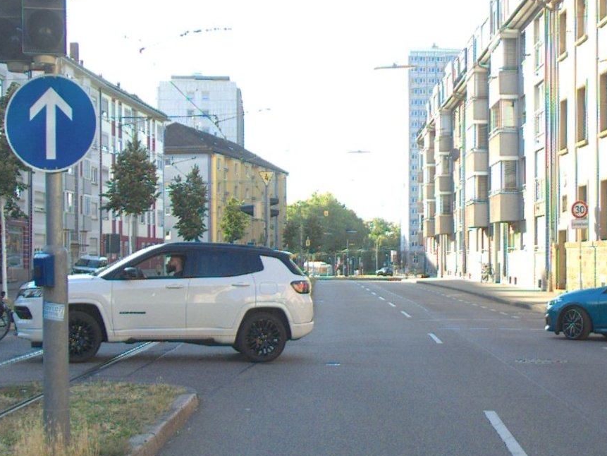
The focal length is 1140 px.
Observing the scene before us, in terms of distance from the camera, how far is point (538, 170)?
48807mm

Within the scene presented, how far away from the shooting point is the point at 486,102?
6313 centimetres

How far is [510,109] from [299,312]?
137 ft

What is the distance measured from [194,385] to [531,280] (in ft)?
127

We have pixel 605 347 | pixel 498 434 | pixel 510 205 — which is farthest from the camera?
pixel 510 205

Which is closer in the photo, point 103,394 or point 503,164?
point 103,394

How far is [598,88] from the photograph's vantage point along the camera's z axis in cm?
3840

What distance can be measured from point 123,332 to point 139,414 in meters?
6.38

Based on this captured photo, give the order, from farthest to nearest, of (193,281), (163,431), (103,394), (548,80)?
(548,80) > (193,281) > (103,394) > (163,431)

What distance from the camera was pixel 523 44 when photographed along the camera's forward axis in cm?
5186

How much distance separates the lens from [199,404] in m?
11.5

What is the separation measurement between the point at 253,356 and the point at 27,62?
63.5 meters

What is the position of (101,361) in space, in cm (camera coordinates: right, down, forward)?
(-282, 178, 1607)

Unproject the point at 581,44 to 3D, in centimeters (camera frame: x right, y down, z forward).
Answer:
(1000, -628, 4064)

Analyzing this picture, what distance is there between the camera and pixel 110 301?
16.1 metres

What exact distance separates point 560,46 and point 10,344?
3053 cm

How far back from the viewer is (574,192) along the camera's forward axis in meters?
41.7

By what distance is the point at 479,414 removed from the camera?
11.1 m

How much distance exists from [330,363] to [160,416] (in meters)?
6.69

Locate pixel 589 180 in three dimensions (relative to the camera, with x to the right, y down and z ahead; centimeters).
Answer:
(998, -158, 3929)

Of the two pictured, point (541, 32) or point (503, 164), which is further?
point (503, 164)

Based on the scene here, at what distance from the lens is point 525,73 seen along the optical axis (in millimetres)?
51511

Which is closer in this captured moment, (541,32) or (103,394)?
(103,394)
